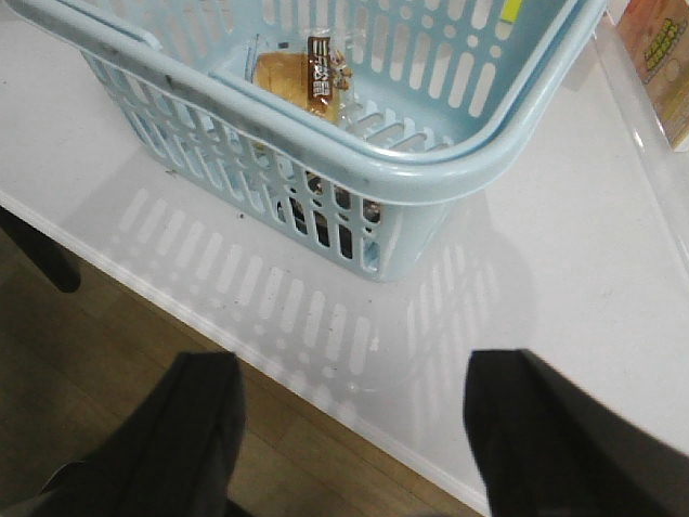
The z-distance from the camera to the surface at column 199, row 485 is 7.9 centimeters.
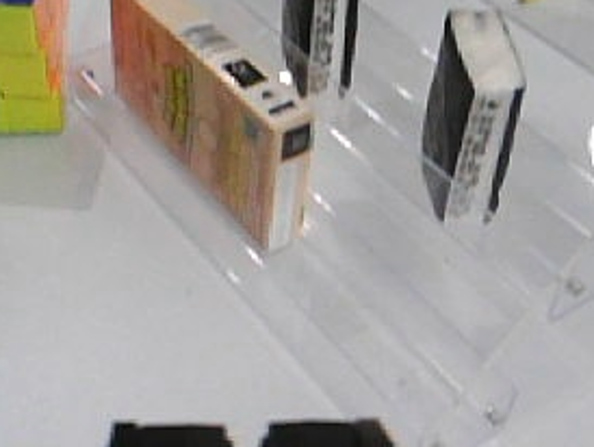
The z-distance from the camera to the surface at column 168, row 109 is 56.3 centimeters.
